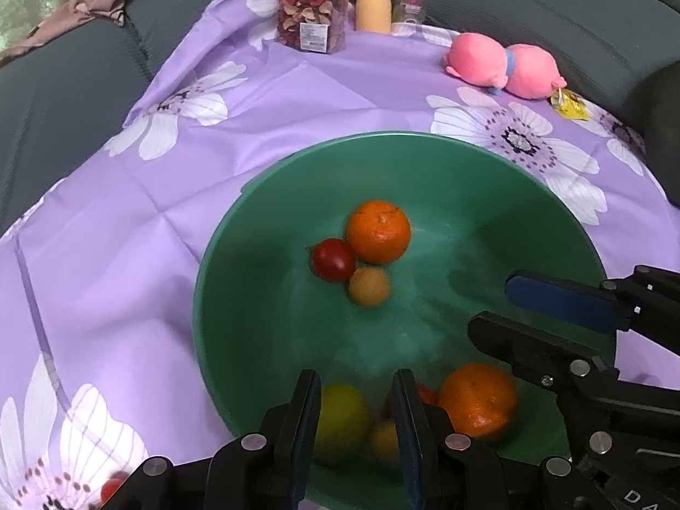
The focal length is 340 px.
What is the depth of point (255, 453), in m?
0.073
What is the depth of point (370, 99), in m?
0.344
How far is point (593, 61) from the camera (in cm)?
37.1
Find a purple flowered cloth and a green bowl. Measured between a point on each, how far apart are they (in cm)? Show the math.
Purple flowered cloth: at (91, 335), depth ≈ 19.0 cm
Green bowl: at (267, 321), depth ≈ 19.7 cm
Difference in the image plane ≈ 14.6 cm
Depth difference = 19.7 - 19.0 = 0.7 cm
Straight-line distance = √(difference in the image plane² + depth difference²) = √(14.6² + 0.7²) = 14.6 cm
